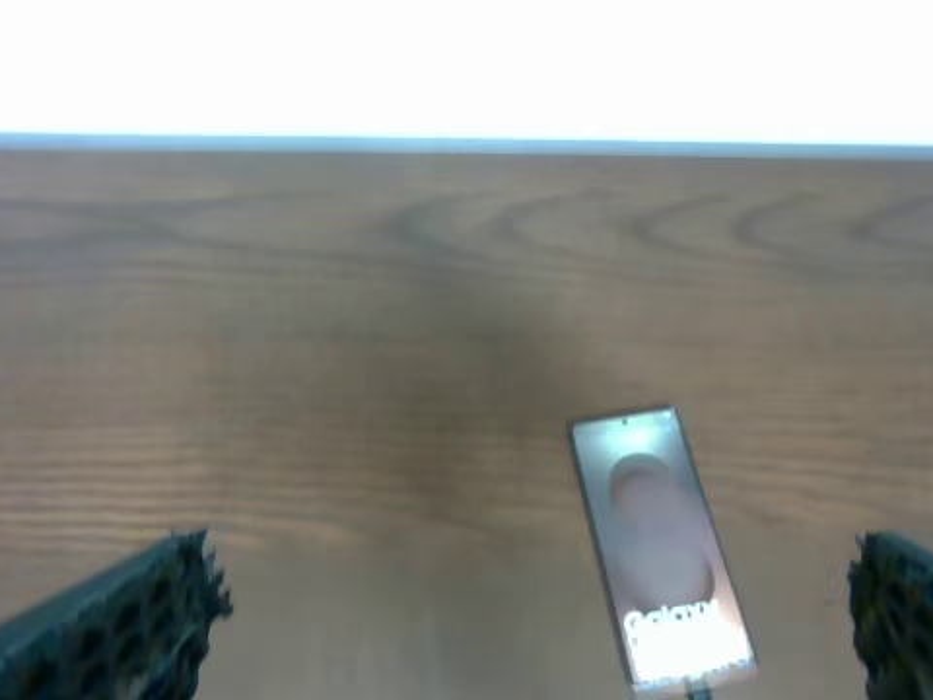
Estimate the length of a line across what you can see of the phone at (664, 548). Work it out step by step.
True size ≈ 7.5 cm
Edge pixels: (601, 566), (716, 534)
Size in pixels = √((716 - 601)² + (566 - 534)²) = 119 px
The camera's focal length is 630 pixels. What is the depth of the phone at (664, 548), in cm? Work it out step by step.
Depth = focal length · true size / size in pixels = 630 · 7.5 / 119 = 39.7 cm
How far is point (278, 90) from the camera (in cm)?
50.7
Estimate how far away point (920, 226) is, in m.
0.551
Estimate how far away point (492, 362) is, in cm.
45.2
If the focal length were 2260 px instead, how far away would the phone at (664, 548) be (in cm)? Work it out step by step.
Depth = focal length · true size / size in pixels = 2260 · 7.5 / 119 = 142.4 cm
